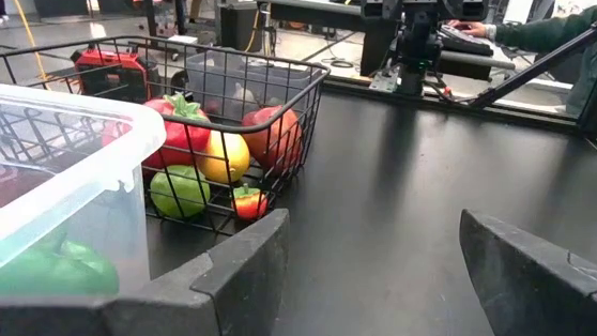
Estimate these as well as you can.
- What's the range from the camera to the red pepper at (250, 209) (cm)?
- 33.3 centimetres or so.
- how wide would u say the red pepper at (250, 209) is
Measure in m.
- Roughly 0.030 metres.
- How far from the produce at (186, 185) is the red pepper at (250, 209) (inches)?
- Around 2.4 inches, point to point.
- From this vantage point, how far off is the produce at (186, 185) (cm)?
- Depth: 31.0 centimetres.
